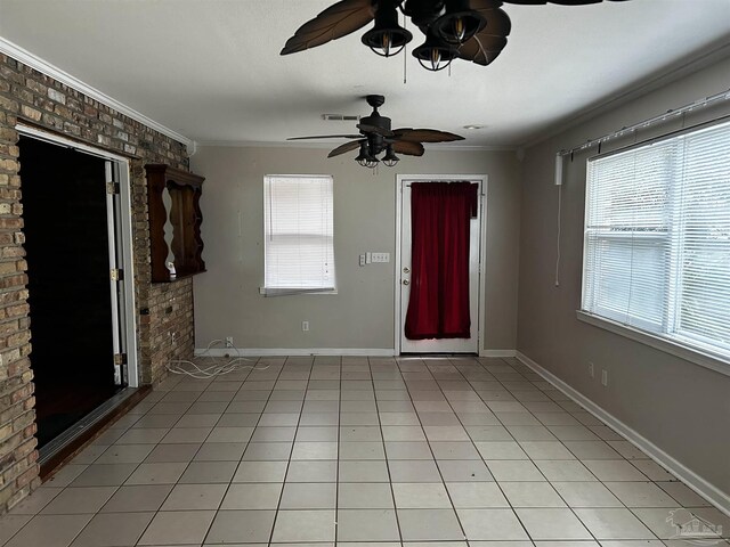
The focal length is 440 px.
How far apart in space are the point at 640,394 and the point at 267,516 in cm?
255

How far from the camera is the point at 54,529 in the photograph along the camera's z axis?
7.16ft

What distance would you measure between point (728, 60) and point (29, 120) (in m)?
3.87

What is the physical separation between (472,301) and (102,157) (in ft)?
13.2

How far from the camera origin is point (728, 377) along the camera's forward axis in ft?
7.61

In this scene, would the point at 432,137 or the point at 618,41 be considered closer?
the point at 618,41

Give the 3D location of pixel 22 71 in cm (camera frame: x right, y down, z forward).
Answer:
(-195, -115, 251)

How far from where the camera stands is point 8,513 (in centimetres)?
229

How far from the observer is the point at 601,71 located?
270 cm

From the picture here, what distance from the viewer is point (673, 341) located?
2707 millimetres

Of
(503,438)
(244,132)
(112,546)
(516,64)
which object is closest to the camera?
(112,546)

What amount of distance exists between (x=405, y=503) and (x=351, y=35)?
2481 mm

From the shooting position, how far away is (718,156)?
2.42 meters

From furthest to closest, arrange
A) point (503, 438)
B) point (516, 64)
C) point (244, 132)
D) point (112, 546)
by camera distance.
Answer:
point (244, 132) → point (503, 438) → point (516, 64) → point (112, 546)

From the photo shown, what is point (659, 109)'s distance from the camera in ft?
9.35

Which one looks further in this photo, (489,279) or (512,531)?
(489,279)

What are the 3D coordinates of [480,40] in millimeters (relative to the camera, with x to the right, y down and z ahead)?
(369, -744, 1407)

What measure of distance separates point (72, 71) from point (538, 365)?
4714 millimetres

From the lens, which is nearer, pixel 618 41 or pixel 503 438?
pixel 618 41

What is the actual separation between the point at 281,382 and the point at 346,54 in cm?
306

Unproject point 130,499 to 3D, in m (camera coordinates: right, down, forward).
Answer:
(-1.29, 1.25, 2.43)

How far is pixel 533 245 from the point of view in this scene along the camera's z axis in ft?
15.8

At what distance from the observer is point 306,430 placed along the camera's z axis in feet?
10.8
